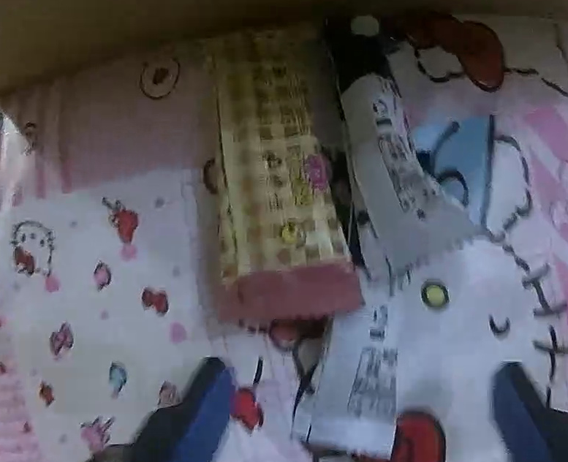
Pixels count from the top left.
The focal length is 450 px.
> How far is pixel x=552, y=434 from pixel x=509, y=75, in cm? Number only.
12.8
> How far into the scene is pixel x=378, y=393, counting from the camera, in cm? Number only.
11.9
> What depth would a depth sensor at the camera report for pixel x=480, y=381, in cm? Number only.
13.0
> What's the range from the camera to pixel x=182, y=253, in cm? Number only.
13.6
